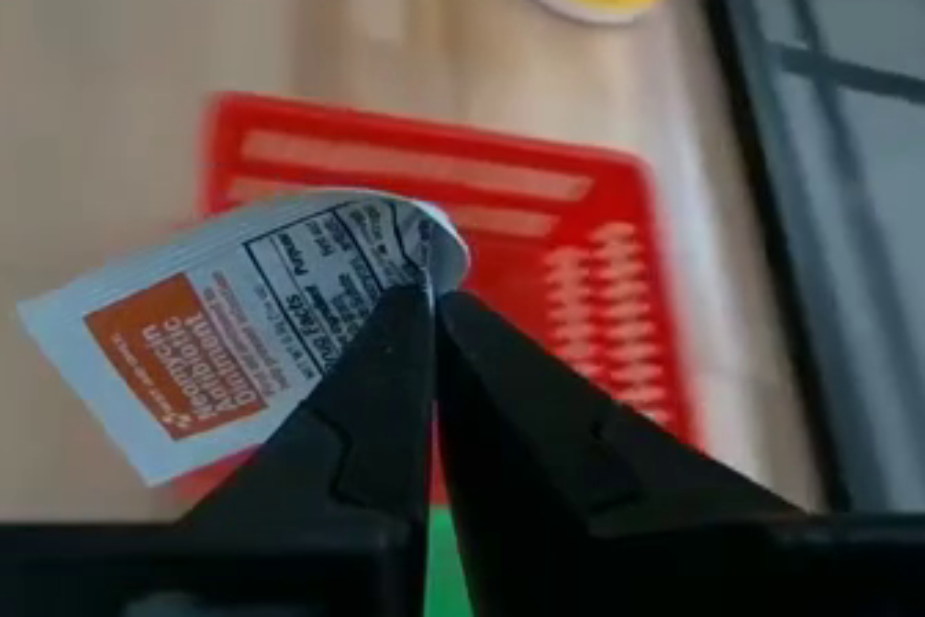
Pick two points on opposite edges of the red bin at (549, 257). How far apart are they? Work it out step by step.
Physical span ≈ 15.5 cm
Edge pixels: (226, 93), (672, 304)
Span in pixels = √((672 - 226)² + (304 - 93)²) = 493 px
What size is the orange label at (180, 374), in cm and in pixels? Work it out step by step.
Physical span ≈ 2.1 cm
Edge pixels: (133, 297), (214, 428)
Span in pixels = √((214 - 133)² + (428 - 297)²) = 154 px
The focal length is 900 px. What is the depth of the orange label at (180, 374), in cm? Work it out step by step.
Depth = focal length × physical span / span in pixels = 900 × 2.1 / 154 = 12.3 cm
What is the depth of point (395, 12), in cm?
37.3
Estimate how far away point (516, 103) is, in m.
0.375
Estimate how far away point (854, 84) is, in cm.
184.6
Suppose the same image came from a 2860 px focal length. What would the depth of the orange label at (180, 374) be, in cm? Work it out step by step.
Depth = focal length × physical span / span in pixels = 2860 × 2.1 / 154 = 39.0 cm
